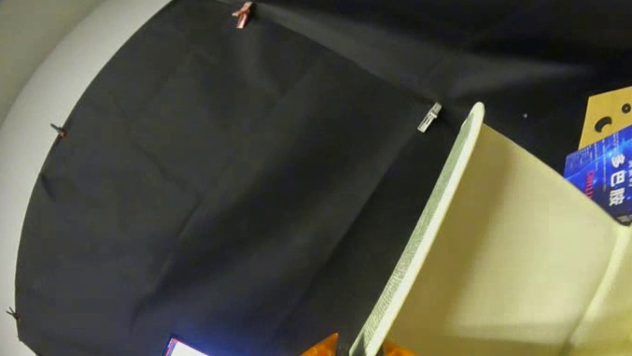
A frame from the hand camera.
the surface at 397,78 distance from viewpoint: 0.876 m
the surface at 214,9 camera depth: 0.972 m
the surface at 167,202 depth (from camera): 0.822 m
straight-line distance the surface at 244,302 to the surface at 167,202: 0.391 m
3D distance between the surface at 397,78 and the surface at 605,93: 0.604 m
the surface at 470,15 camera distance: 0.559 m
the surface at 605,93 depth (from camera): 0.440 m
the surface at 244,302 camera distance: 0.759 m
